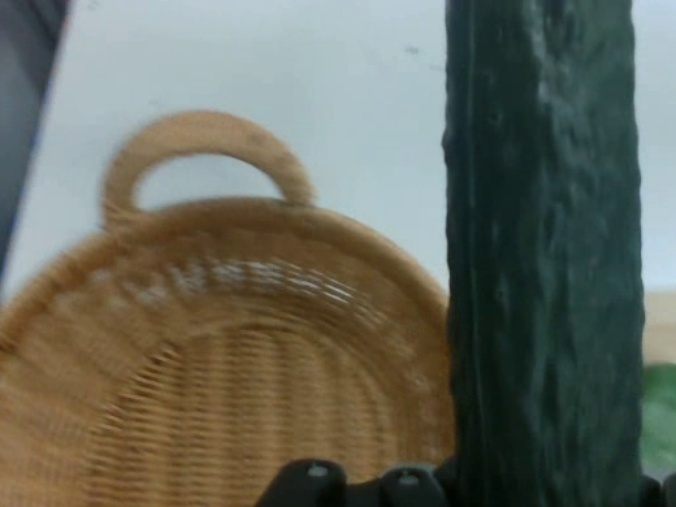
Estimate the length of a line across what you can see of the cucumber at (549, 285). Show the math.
Actual size ≈ 3.1 cm
Edge pixels: (450, 289), (643, 283)
Apparent size = √((643 − 450)² + (289 − 283)²) = 193 px
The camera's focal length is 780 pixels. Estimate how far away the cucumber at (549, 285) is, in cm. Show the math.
Distance = focal length × actual size / apparent size = 780 × 3.1 / 193 = 12.5 cm
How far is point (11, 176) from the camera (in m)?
0.528
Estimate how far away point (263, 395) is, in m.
0.442
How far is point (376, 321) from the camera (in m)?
0.436
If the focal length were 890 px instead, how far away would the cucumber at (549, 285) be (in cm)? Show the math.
Distance = focal length × actual size / apparent size = 890 × 3.1 / 193 = 14.3 cm
